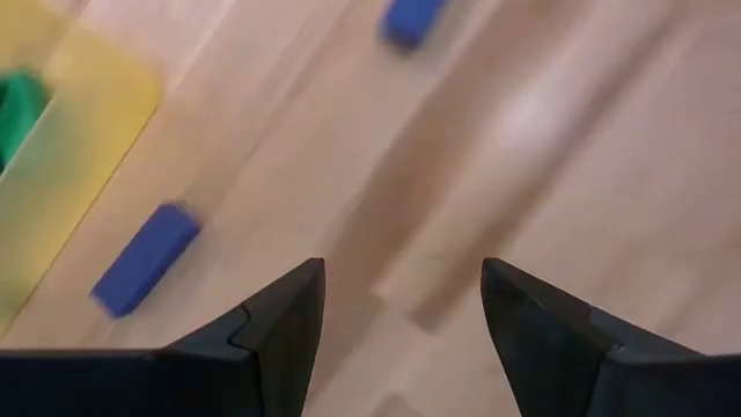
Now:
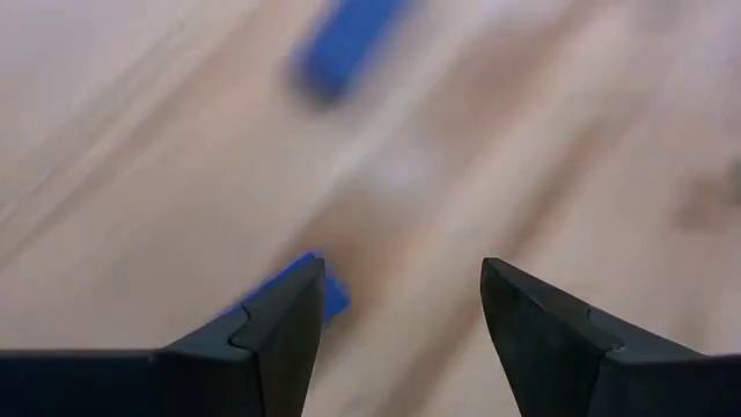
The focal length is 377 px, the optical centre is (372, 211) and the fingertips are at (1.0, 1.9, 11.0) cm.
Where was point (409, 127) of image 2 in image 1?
[464, 66]
